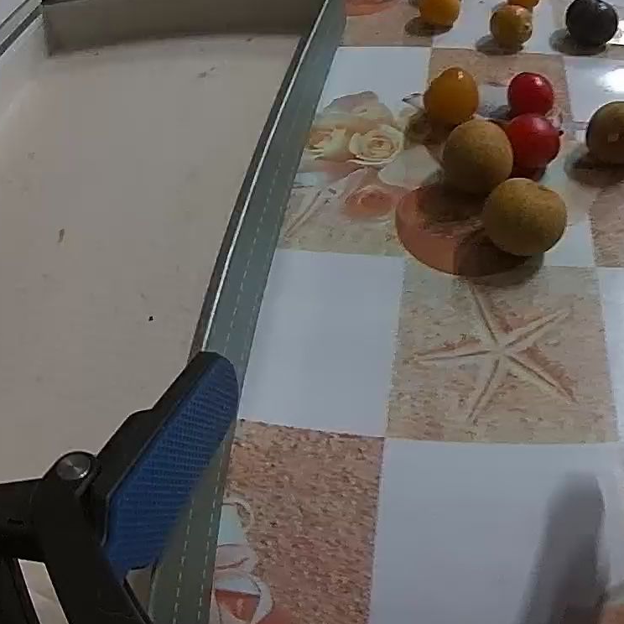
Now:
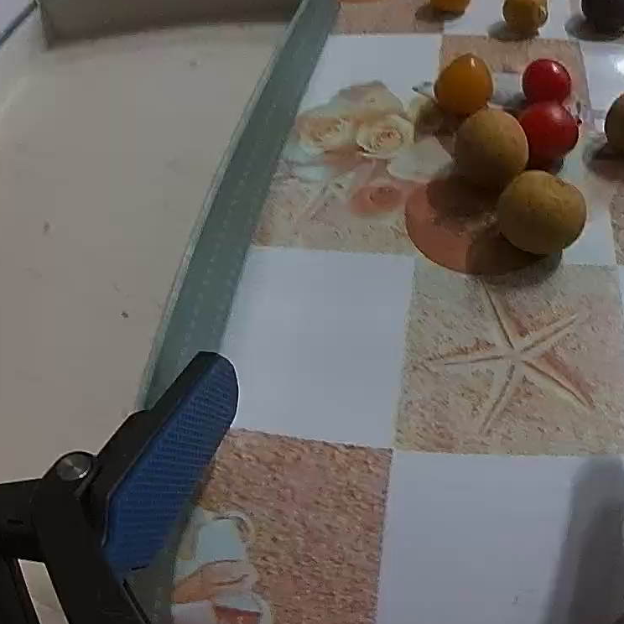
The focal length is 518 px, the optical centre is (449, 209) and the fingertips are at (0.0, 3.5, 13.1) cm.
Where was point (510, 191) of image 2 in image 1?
[495, 196]
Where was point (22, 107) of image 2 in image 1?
[26, 115]
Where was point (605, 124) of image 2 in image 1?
[585, 135]
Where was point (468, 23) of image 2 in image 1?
[456, 37]
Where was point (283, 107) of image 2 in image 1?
[302, 121]
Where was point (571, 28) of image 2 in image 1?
[555, 43]
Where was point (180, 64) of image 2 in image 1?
[189, 75]
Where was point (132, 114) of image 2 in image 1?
[138, 121]
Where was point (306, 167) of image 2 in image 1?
[300, 173]
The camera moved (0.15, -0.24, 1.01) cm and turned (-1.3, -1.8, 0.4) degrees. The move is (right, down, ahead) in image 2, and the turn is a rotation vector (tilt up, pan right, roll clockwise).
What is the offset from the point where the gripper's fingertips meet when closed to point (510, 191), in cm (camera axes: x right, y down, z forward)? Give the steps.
In image 1: (495, 196)
Lens distortion: small
With the camera's turn undone = (495, 196) rotated by (1.3, 1.8, -0.4) degrees = (511, 184)
Disparity in y = 184 − 191 = -7 px, too small to triangulate
Depth ≈ 15.3 cm
Right of the camera = (x − centre x) × depth / focal length = (510 − 449) × 15.3 / 518 = 1.8 cm
Down from the camera = (y − centre y) × depth / focal length = (191 − 209) × 15.3 / 518 = -0.5 cm
Offset = (right, down, depth) − fingertips = (1.8, -0.5, 15.3) − (0.0, 3.5, 13.1) = (1.8, -4.0, 2.2) cm
If I closed now, would that point be between the fingertips? no
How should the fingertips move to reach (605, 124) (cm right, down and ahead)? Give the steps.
In image 1: (585, 135)
Lens distortion: small
With the camera's turn undone = (585, 135) rotated by (1.3, 1.8, -0.4) degrees = (602, 121)
Disparity in x = 602 − 605 = -3 px, too small to triangulate
Depth ≈ 18.7 cm
Right of the camera ≈ 5.8 cm
Down from the camera ≈ -3.2 cm
Offset = (right, down, depth) − fingertips = (5.8, -3.2, 18.7) − (0.0, 3.5, 13.1) = (5.8, -6.7, 5.6) cm
If I closed now, would that point be between the fingertips? no
